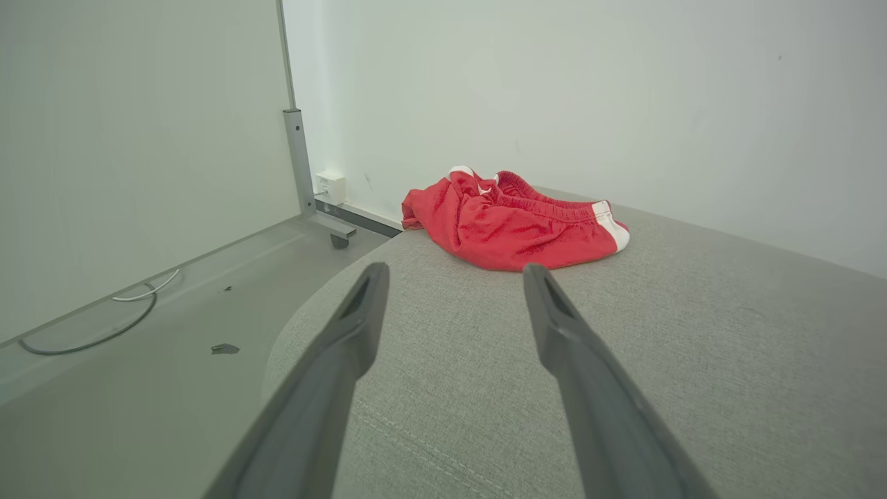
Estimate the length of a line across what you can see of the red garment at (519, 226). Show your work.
Actual span ≈ 25.9 cm
Edges: (408, 193), (611, 254)
Apparent span = √((611 - 408)² + (254 - 193)²) = 212 px
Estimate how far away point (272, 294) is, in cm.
81.8
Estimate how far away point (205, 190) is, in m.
0.748
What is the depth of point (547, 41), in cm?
63.1
